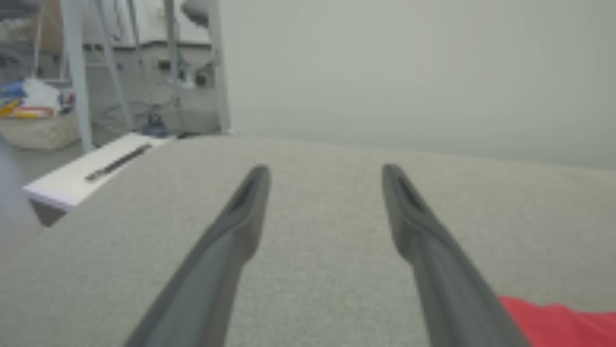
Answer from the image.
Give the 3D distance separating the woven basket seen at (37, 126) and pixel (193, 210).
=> 118.2 centimeters
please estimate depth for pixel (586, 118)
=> 59.5 centimeters
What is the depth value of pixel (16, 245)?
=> 76.3 centimeters
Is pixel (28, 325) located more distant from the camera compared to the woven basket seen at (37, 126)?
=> no
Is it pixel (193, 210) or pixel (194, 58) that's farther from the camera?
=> pixel (194, 58)
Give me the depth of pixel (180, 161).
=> 43.9 centimeters
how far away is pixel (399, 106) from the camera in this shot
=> 66.1 centimeters
